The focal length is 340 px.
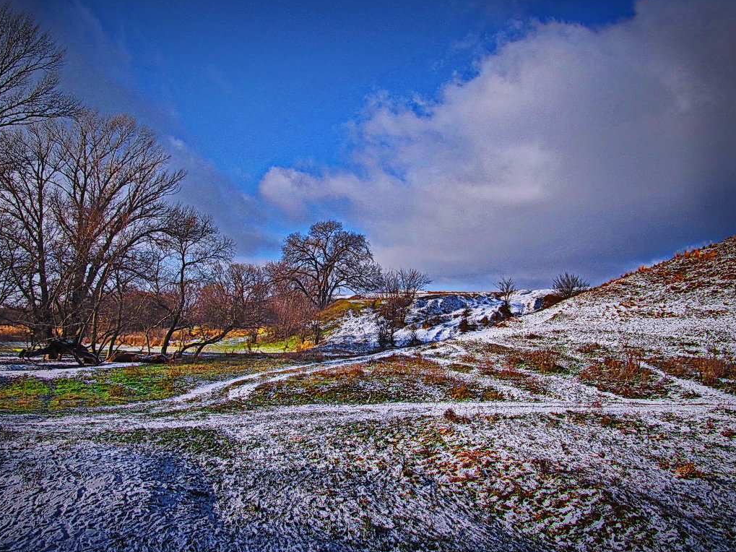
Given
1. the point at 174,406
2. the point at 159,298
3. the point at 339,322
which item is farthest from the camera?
the point at 339,322

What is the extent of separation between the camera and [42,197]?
55.6 feet

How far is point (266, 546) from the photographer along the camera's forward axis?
103 inches

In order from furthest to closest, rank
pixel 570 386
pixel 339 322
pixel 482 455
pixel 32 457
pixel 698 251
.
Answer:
pixel 339 322 → pixel 698 251 → pixel 570 386 → pixel 482 455 → pixel 32 457

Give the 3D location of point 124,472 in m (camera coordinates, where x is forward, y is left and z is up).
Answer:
(3.48, 2.51, -2.03)

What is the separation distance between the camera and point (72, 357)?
18.1 meters

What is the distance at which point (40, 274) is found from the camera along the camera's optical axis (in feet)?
42.0

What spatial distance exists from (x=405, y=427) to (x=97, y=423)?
5565 millimetres

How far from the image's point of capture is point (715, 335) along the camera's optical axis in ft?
52.3

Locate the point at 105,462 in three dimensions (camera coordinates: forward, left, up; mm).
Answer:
(3719, 2908, -2058)

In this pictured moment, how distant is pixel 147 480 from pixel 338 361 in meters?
16.6

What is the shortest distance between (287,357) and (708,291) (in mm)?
27117

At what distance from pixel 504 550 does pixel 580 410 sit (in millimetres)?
5812

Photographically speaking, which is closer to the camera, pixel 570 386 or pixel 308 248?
pixel 570 386

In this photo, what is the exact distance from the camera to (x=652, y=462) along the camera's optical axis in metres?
4.61

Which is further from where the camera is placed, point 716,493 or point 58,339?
point 58,339

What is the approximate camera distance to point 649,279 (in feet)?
88.3

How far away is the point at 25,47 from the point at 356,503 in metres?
17.7

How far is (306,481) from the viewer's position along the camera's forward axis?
151 inches

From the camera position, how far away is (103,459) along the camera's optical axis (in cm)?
381

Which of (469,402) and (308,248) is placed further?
(308,248)

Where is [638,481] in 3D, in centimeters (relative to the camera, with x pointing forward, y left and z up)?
(404, -316, -241)

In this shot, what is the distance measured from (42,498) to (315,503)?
2304 mm
